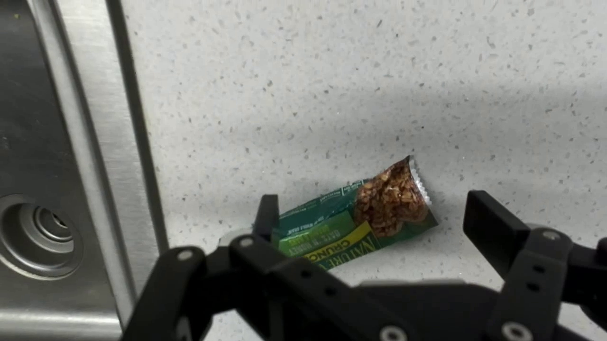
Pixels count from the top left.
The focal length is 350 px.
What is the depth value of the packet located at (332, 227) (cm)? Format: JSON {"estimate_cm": 19.4}
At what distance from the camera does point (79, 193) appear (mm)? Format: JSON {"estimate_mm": 372}
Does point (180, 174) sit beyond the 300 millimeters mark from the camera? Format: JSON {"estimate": false}
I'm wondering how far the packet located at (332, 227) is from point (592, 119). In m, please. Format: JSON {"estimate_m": 0.153}
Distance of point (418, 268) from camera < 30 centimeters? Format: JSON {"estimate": true}
